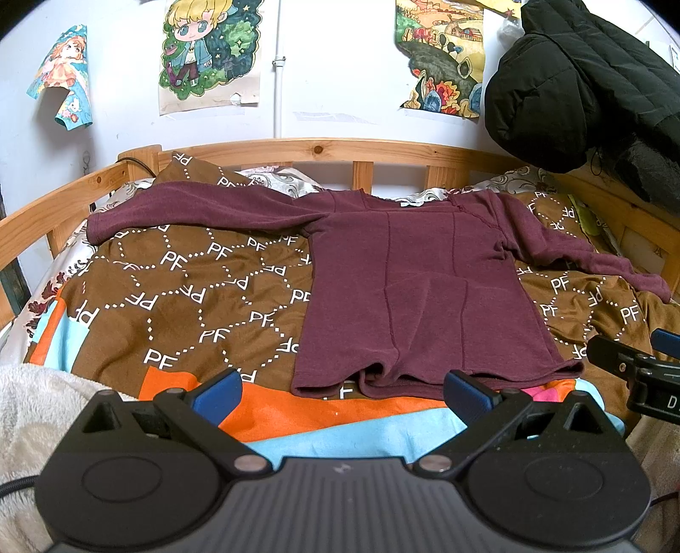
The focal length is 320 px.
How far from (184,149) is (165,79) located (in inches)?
8.17

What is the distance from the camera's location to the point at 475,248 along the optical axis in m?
0.53

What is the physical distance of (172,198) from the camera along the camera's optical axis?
0.42 metres

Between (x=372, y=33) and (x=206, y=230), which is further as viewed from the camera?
(x=372, y=33)

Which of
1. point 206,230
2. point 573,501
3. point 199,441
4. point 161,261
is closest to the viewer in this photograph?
point 573,501

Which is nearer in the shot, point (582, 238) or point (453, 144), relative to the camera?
point (582, 238)

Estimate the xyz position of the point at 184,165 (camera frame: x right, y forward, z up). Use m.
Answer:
(-0.286, 0.477, 0.231)

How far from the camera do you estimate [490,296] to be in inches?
17.22

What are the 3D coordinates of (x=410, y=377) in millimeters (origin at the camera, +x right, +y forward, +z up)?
(69, 320, -86)

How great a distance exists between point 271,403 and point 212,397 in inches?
7.47

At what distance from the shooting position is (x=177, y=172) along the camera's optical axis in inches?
18.20

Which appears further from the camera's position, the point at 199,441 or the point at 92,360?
the point at 92,360

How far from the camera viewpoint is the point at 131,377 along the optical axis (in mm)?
240

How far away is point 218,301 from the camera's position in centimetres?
37.9

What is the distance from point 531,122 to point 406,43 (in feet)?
1.27

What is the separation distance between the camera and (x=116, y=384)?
0.22 m

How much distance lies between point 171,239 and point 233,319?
15.2 centimetres

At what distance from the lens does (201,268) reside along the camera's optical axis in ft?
1.30

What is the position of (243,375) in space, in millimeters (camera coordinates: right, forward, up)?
(-105, 310, -83)

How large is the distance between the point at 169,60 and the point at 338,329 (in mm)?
749

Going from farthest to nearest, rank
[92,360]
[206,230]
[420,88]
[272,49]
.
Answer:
[420,88], [272,49], [206,230], [92,360]

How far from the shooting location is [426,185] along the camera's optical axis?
737mm

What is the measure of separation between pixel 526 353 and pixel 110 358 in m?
0.47
